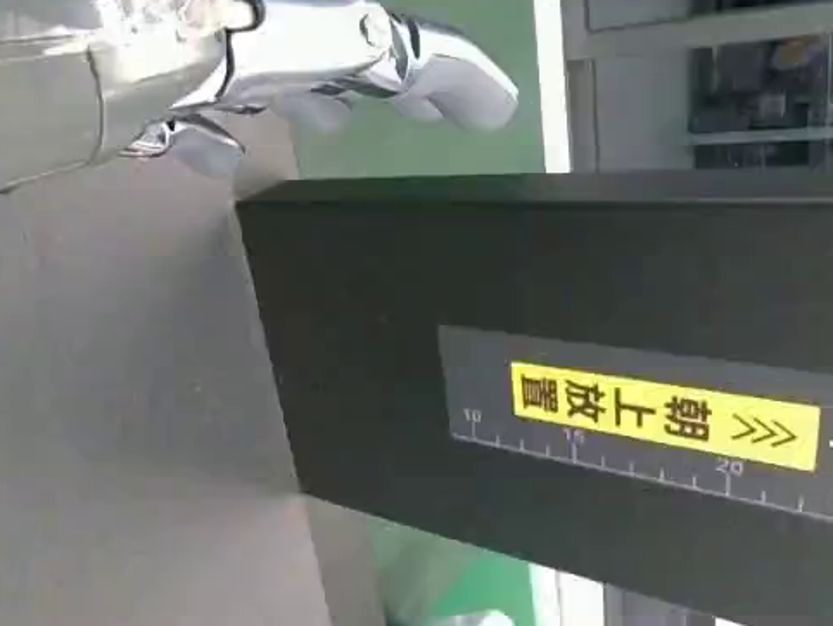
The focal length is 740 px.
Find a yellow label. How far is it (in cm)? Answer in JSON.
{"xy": [714, 422], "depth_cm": 22.5}
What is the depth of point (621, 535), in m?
0.261
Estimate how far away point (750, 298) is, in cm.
20.5
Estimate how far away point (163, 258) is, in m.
0.287
